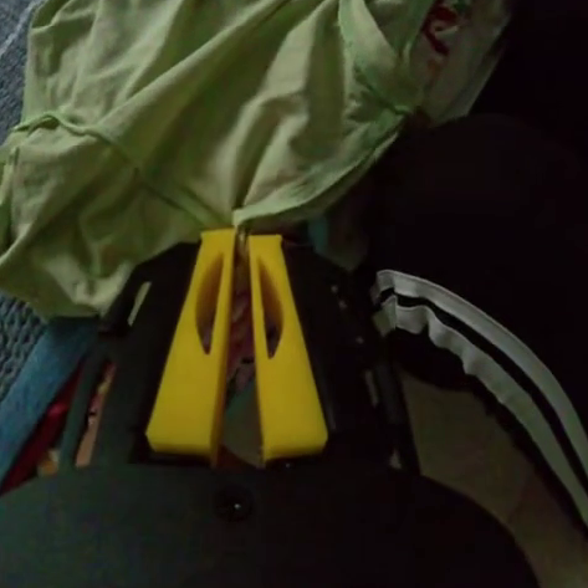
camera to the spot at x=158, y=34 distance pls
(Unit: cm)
22.5 cm
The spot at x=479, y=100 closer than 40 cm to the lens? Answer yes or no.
Yes
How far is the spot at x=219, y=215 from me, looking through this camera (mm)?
235 mm
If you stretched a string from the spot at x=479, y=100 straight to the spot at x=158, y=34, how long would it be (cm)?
31.0 cm
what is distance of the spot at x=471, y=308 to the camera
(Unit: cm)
20.5 cm
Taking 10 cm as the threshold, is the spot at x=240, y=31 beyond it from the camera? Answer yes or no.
Yes
